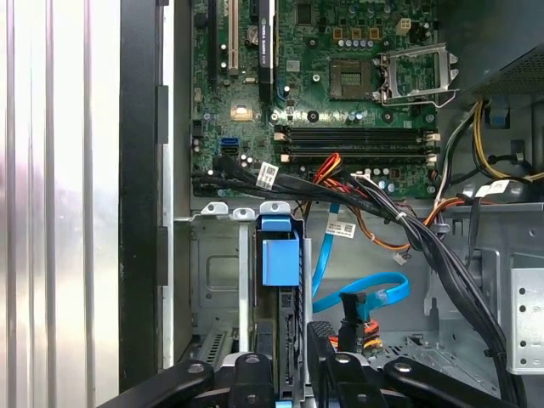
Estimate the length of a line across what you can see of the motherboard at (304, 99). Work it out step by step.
Physical size ≈ 22.5 cm
Endpoints: (192, 99), (422, 99)
Size in the image = 422 - 192 = 230 px
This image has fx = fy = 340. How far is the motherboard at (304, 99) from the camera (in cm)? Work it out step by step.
Distance from the camera = focal length * physical size / size in the image = 340 * 22.5 / 230 = 33.3 cm
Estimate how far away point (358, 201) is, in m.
0.276
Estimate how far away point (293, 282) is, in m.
0.193
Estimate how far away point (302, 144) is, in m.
0.330
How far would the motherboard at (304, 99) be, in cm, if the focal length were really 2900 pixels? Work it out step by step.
Distance from the camera = focal length * physical size / size in the image = 2900 * 22.5 / 230 = 283.7 cm
